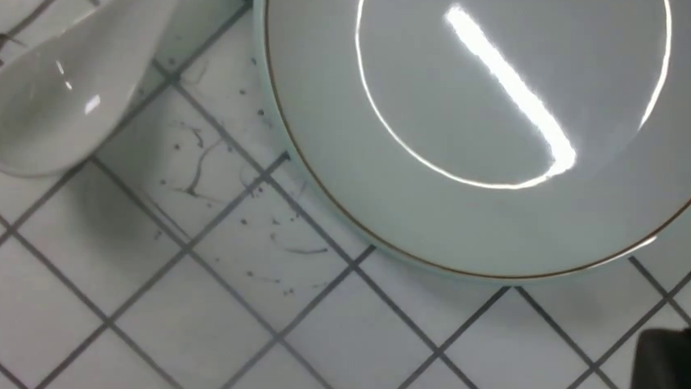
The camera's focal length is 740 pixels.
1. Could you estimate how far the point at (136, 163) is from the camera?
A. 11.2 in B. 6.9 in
A
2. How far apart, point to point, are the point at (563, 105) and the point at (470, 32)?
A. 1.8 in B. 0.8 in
A
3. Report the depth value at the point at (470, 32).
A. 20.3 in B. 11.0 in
B
